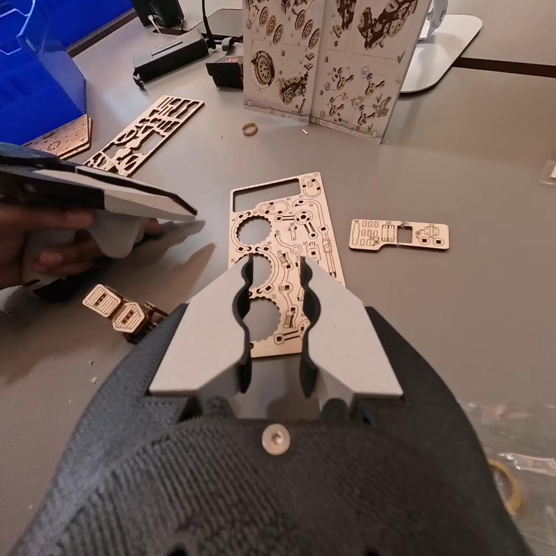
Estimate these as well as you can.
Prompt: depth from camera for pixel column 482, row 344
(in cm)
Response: 13.9 cm

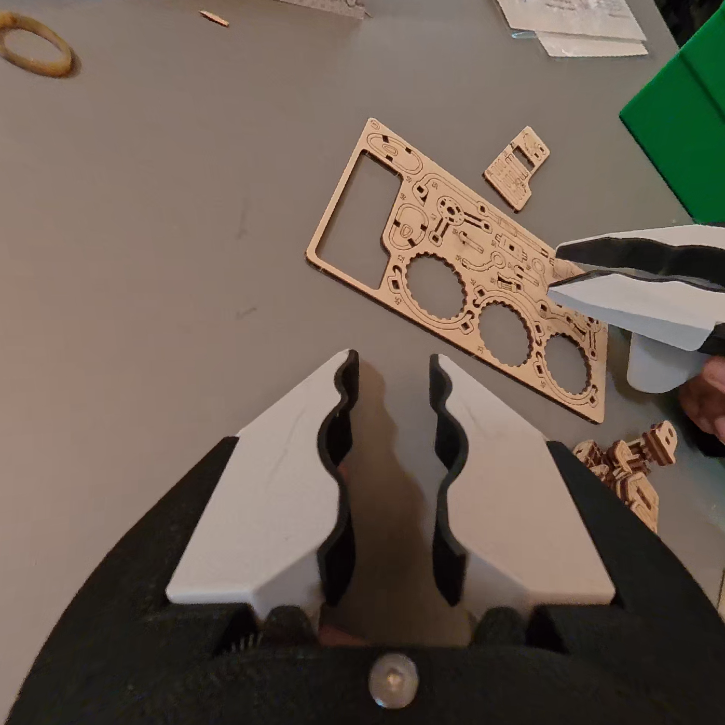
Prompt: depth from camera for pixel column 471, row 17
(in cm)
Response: 27.9 cm

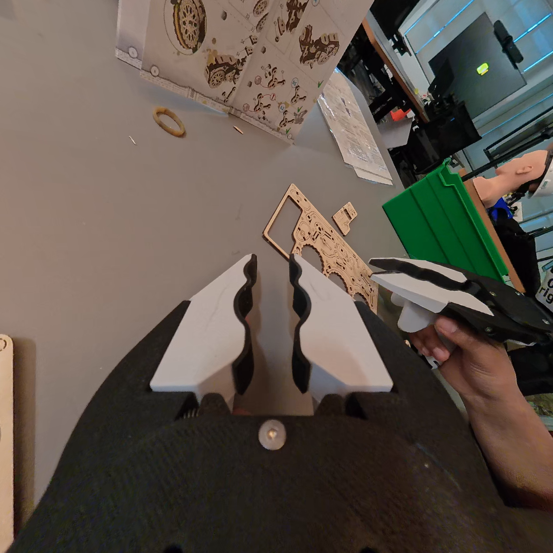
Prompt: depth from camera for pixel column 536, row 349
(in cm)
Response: 162.2 cm

